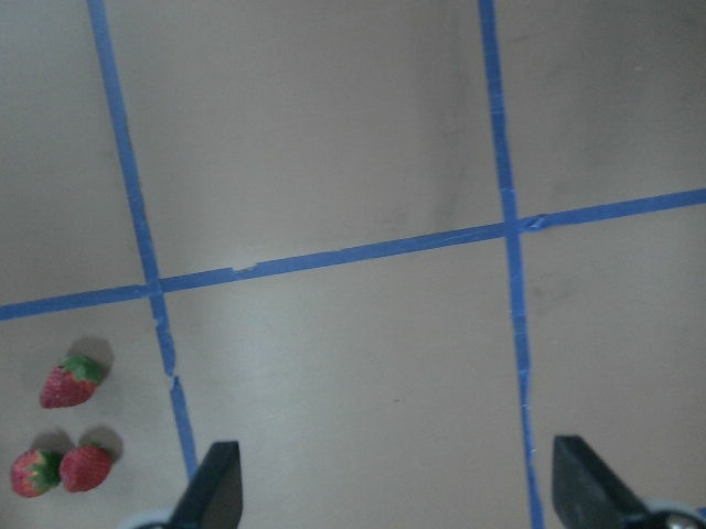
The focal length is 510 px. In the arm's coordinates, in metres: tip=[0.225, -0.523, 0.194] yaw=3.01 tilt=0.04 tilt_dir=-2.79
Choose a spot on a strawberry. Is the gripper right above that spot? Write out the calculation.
Strawberry: at (74, 379)
Spot straight below the gripper: (366, 325)
Gap right in the picture ≈ -0.189 m
Gap up in the picture ≈ -0.025 m
Picture right, in the arm's axes = (cos(yaw), sin(yaw)) = (cos(3.01), sin(3.01)) = (-0.991, 0.131)
Picture up, in the arm's axes = (-sin(yaw), cos(yaw)) = (-0.131, -0.991)
Move = gap right × picture right + gap up × picture up = -0.189 × (-0.991, 0.131) + (-0.025) × (-0.131, -0.991) = (0.191, 0.000) m
Goal = tip + move = (0.225, -0.523) + (0.191, 0.000) = (0.416, -0.523) m
Distance to move = √(0.191² + 0.000²) = 0.191 m
Lined up (within 0.02 m)? 0.191 ≥ 0.02, so no
